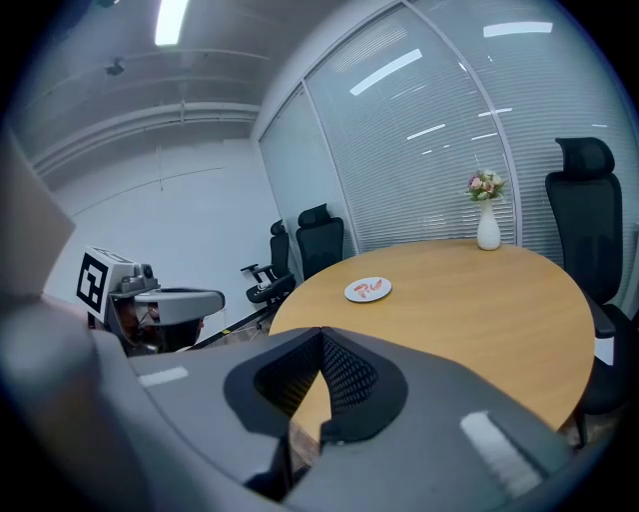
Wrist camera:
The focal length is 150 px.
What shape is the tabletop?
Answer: Round
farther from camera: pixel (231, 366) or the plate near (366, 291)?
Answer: the plate near (366, 291)
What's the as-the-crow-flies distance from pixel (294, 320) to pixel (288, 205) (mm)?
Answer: 1546 mm
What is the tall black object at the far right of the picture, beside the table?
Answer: An office chair
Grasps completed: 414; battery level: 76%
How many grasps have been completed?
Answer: 414 grasps
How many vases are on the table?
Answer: There is one vase on the table.
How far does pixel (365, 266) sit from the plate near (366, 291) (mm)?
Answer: 244 mm
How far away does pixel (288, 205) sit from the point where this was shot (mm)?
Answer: 1727 mm
